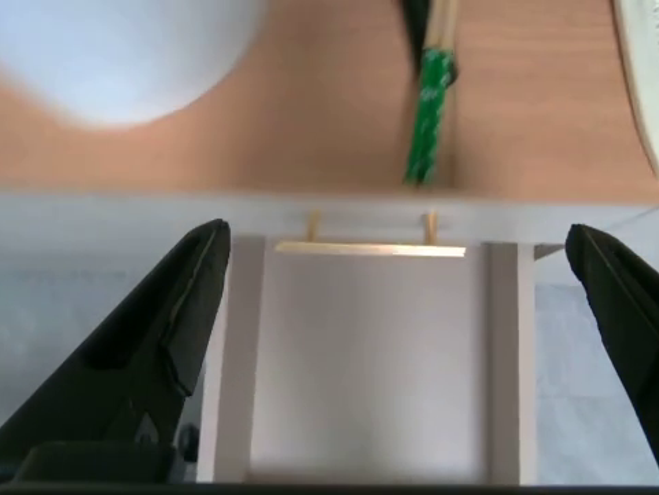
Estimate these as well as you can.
[INFO] range to the green-tipped stick @ (x=427, y=110) (cm): 23.0
[INFO] the spot at (x=41, y=83) to the green-tipped stick @ (x=427, y=110) straight line (cm): 17.6
[INFO] camera-nearest of the spot at (x=552, y=62) and the spot at (x=324, y=455): spot at (x=552, y=62)
[INFO] far object the spot at (x=43, y=41) vs the spot at (x=371, y=398): spot at (x=371, y=398)
